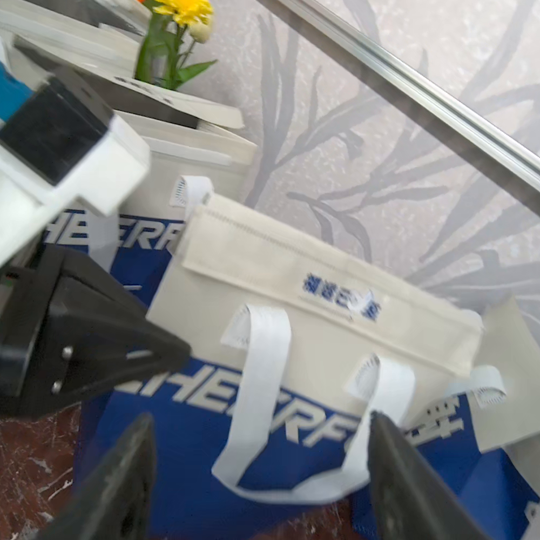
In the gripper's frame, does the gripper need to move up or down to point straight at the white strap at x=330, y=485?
down
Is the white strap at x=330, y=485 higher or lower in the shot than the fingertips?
lower
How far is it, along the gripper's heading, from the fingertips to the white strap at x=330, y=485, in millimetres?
81
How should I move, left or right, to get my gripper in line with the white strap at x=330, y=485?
right
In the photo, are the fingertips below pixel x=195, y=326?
yes
